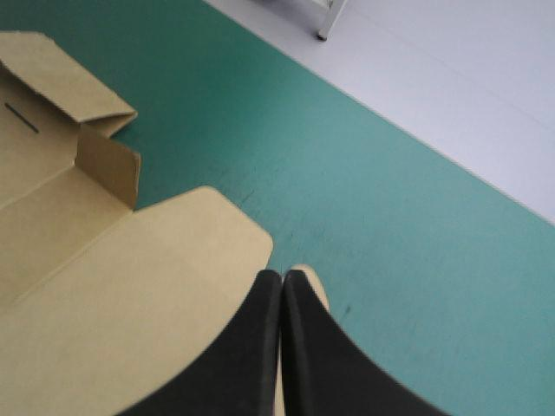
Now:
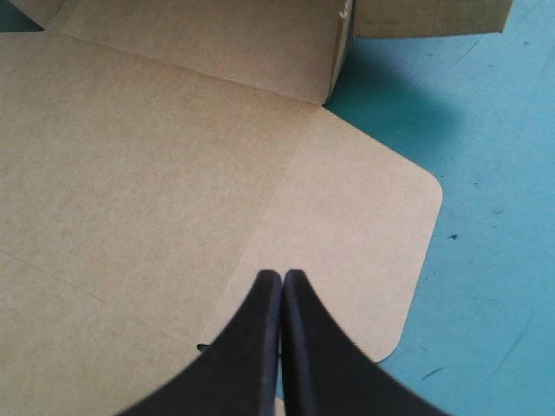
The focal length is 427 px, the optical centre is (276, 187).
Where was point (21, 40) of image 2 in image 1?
out of view
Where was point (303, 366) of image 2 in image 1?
on the gripper
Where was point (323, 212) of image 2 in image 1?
out of view
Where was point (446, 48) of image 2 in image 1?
hidden
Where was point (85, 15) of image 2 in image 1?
out of view
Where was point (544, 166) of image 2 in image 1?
out of view
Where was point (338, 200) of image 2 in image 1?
out of view
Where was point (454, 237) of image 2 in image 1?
out of view
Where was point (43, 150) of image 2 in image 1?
out of view
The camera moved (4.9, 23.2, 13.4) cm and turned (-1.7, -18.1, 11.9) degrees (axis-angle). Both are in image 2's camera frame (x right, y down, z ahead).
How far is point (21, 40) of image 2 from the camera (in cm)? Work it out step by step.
Same point in image 1: out of view, so can't triangulate
Estimated depth: about 38.3 cm
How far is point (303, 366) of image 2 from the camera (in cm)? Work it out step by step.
Same point in image 1: it moves with the camera, so can't triangulate
Estimated depth: about 7.4 cm
